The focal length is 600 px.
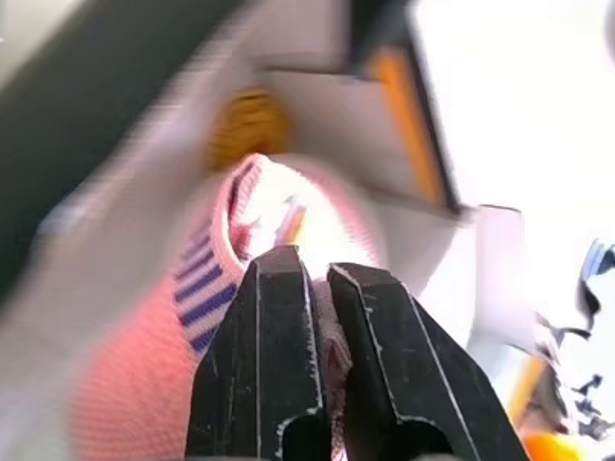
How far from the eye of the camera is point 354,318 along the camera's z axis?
78mm

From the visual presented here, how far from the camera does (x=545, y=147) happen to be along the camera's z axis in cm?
37.7

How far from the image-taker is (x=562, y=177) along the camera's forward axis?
385mm

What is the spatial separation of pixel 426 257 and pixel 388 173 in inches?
1.26

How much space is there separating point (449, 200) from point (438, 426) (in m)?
0.14

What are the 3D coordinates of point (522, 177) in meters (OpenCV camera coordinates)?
(0.125, -0.030, 0.360)

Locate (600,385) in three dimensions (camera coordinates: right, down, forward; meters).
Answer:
(0.184, 0.098, 0.384)

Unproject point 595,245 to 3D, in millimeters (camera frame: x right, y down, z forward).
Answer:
(186, 10, 397)

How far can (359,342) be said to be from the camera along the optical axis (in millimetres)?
74

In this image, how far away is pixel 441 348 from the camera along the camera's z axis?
0.237 feet

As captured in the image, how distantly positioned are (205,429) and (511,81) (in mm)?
343

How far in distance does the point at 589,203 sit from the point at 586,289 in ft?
0.18

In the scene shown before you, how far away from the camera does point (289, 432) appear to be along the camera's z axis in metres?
0.06

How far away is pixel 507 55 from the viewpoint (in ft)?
1.18

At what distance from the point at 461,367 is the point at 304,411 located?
0.02m

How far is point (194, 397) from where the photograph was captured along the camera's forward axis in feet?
0.22

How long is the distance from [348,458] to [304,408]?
1.9 centimetres

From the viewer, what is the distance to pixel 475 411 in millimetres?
65
